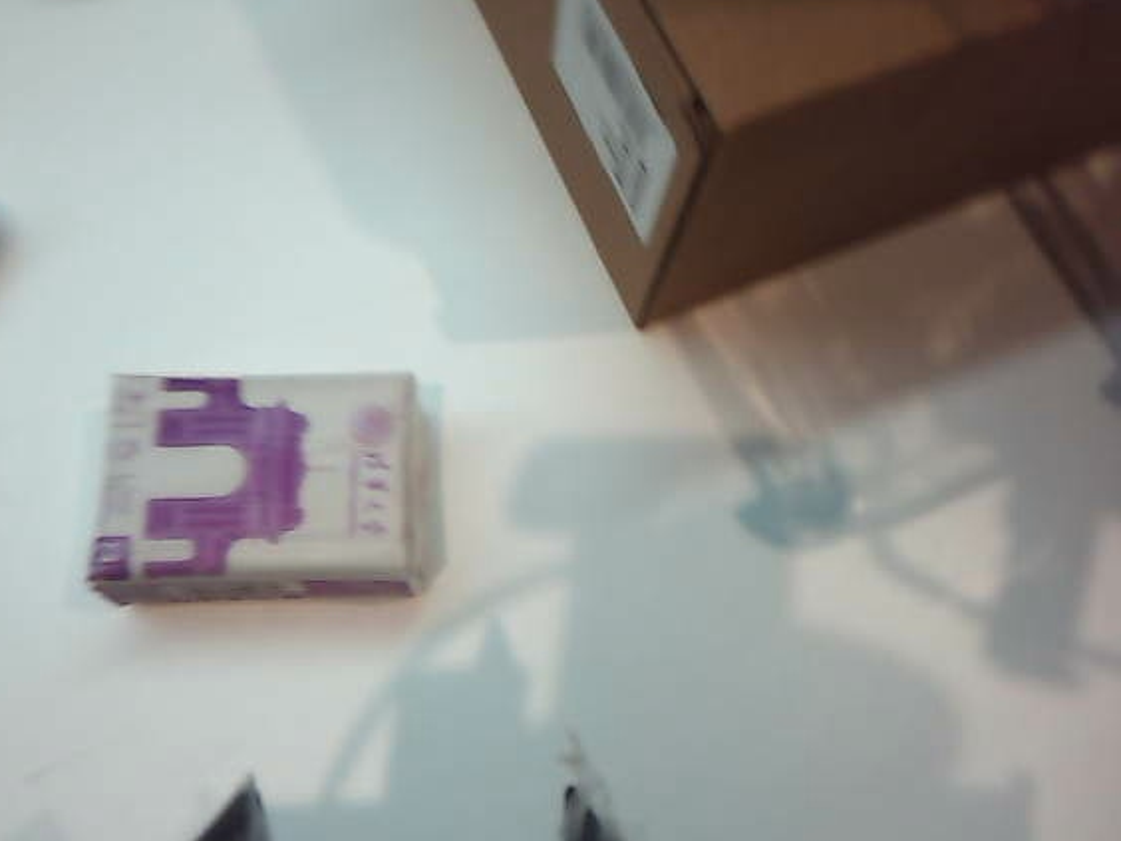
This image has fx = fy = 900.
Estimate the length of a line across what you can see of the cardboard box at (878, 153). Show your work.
True span: about 15.4 cm
Edges: (551, 153), (1076, 153)
Span in pixels = 1076 - 551 = 525 px
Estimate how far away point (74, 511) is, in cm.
23.9
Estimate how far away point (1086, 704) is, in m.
0.227
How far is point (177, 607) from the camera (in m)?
0.232
